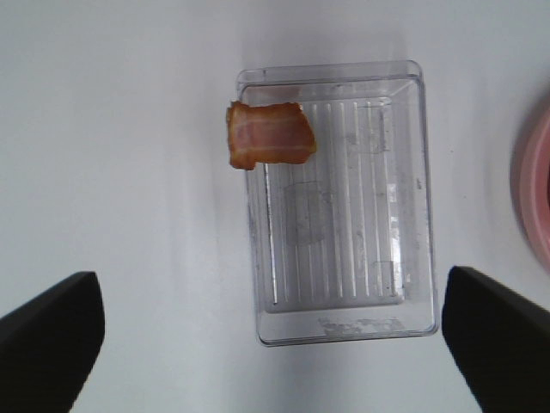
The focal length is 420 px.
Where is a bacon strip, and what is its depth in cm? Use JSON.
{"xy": [273, 133], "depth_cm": 34.4}
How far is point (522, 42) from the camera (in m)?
0.36
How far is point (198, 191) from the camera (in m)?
0.35
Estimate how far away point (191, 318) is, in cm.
34.7
